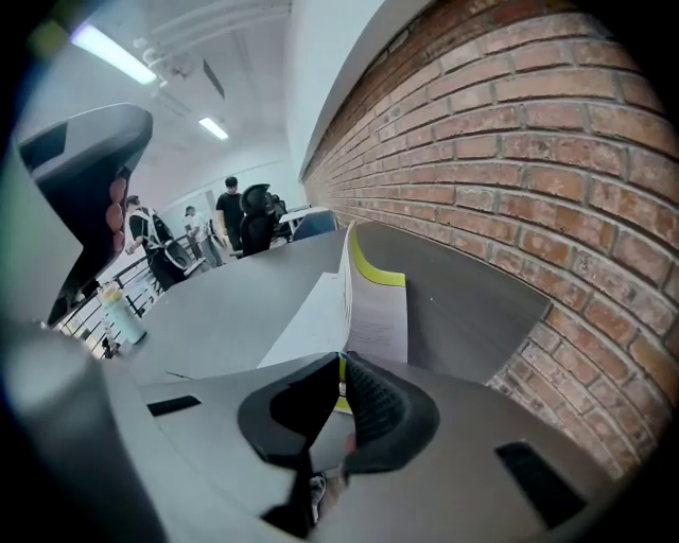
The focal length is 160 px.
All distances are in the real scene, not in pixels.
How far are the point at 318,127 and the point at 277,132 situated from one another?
3.820 metres

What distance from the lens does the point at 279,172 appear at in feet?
12.467

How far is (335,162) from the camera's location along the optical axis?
119.5 cm

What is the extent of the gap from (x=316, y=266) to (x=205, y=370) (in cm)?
37.7

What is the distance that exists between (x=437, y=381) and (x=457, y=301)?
0.525ft

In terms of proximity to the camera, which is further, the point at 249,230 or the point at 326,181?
the point at 326,181

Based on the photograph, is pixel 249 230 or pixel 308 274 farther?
pixel 249 230

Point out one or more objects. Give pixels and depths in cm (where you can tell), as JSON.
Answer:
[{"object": "grey table", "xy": [211, 317], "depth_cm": 34.9}, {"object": "book", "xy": [377, 317], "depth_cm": 24.3}, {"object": "pale green bottle", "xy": [123, 317]}, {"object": "brick wall", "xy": [510, 159]}]

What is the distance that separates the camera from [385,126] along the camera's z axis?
19.80 inches

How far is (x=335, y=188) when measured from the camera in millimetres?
1432

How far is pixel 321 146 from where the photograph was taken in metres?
1.419

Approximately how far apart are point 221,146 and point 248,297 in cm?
526.1

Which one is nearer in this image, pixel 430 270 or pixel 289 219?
pixel 430 270

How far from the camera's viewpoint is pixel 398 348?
0.198 metres

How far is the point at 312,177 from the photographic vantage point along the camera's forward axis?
2461 millimetres

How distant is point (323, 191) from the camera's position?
6.686 ft

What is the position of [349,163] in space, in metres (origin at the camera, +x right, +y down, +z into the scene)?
(0.060, -0.725, 0.956)

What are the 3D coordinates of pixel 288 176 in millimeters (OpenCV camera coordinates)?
(-1424, -2610, 3896)
